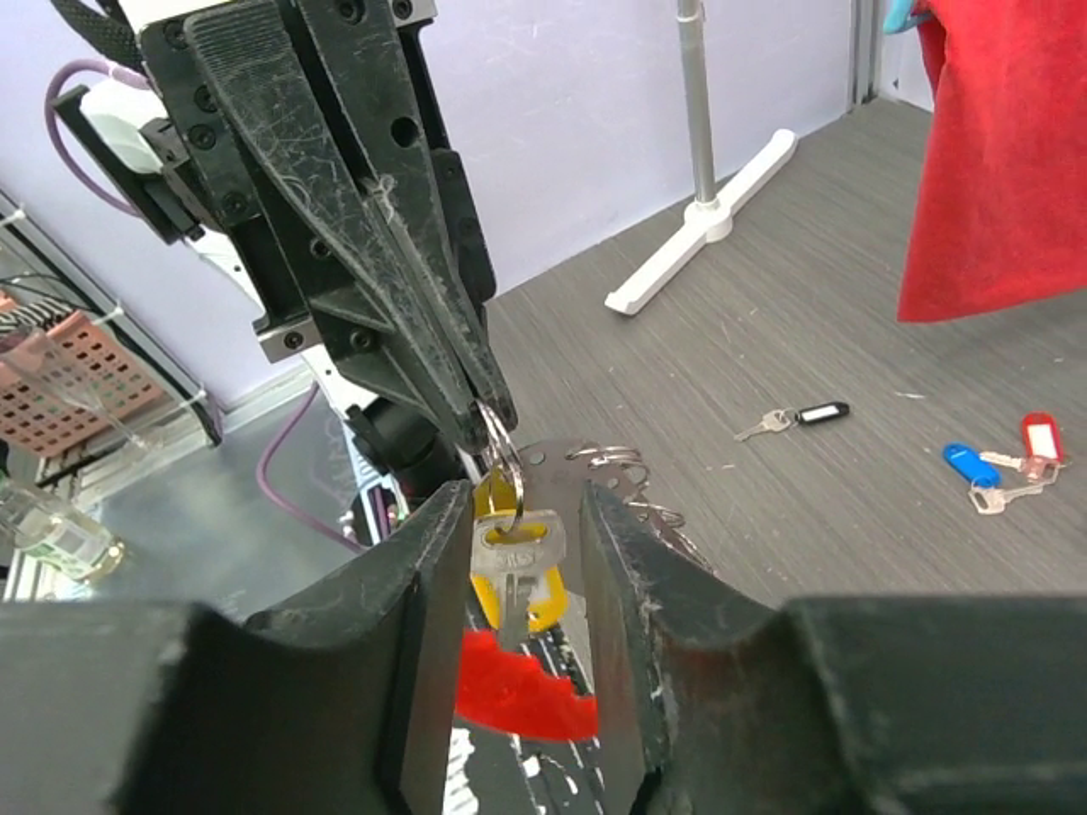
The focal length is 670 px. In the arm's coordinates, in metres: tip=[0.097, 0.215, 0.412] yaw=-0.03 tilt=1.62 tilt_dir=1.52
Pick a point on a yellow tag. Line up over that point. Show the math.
Yellow tag: pixel (496, 500)
Where the gripper would land: (542, 528)
Offset right in the image ≈ -0.009 m
Offset up in the image ≈ 0.005 m
Image right, in the arm's axes = (cos(yaw), sin(yaw)) = (cos(-0.03), sin(-0.03)) = (1.000, -0.030)
Image up, in the arm's axes = (-sin(yaw), cos(yaw)) = (0.030, 1.000)
Move = offset right * image right + offset up * image up = -0.009 * (1.000, -0.030) + 0.005 * (0.030, 1.000) = (-0.009, 0.005) m
New position = tip + move = (0.097, 0.215) + (-0.009, 0.005) = (0.088, 0.220) m
Distance to move = sqrt((-0.009)^2 + 0.005^2) = 0.010 m
Already lined up (within 0.02 m)? 0.010 < 0.02, so yes
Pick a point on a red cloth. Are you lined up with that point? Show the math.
Red cloth: pixel (997, 241)
Where the gripper would land: (542, 528)
Offset right in the image ≈ 0.261 m
Offset up in the image ≈ 0.294 m
Image right, in the arm's axes = (cos(yaw), sin(yaw)) = (cos(-0.03), sin(-0.03)) = (1.000, -0.030)
Image up, in the arm's axes = (-sin(yaw), cos(yaw)) = (0.030, 1.000)
Move = offset right * image right + offset up * image up = 0.261 * (1.000, -0.030) + 0.294 * (0.030, 1.000) = (0.270, 0.286) m
New position = tip + move = (0.097, 0.215) + (0.270, 0.286) = (0.367, 0.501) m
Distance to move = sqrt(0.270^2 + 0.286^2) = 0.393 m
Lined up (within 0.02 m)? 0.393 >= 0.02, so no
